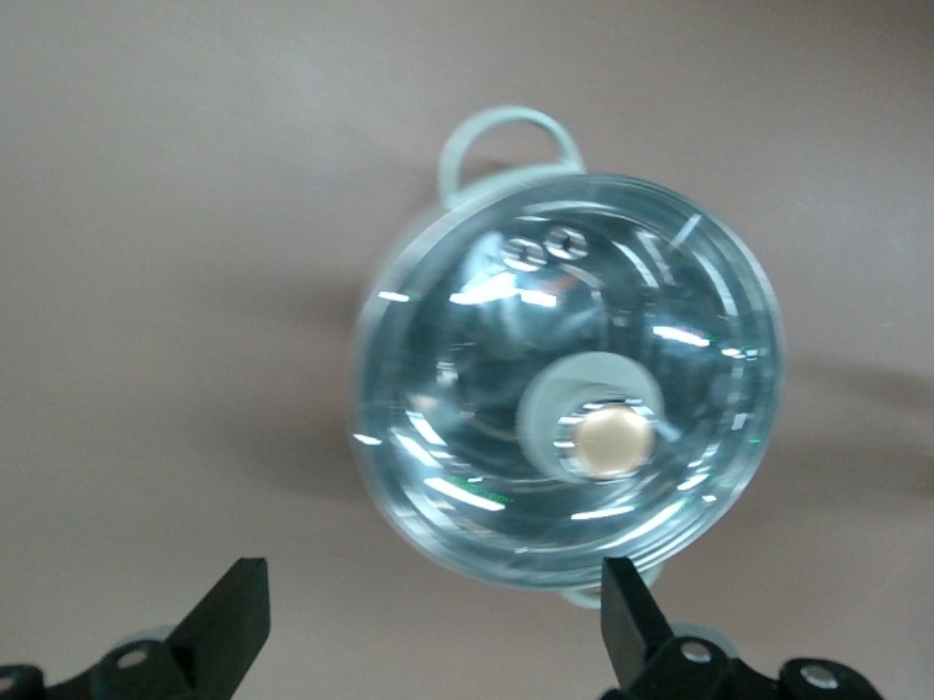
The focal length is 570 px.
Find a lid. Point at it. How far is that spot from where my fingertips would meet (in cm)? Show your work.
Where the fingertips would meet: pixel (436, 570), depth ≈ 16.4 cm
Lid: pixel (569, 372), depth ≈ 29.0 cm
Forward = object depth - fingertip depth = 29.0 - 16.4 = 12.6 cm
Right of the fingertips ≈ 6.1 cm
Down from the fingertips ≈ -5.4 cm
Distance = √(forward² + right² + down²) = √(12.6² + 6.1² + (-5.4)²) = 15.0 cm
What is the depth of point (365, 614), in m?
0.470
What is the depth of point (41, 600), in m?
0.426
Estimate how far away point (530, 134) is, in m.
0.401
